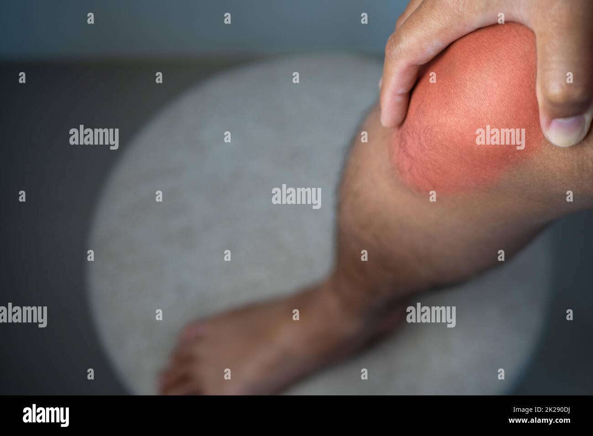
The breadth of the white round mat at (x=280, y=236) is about 58.0 cm.
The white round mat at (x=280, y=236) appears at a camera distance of 93.1 cm.
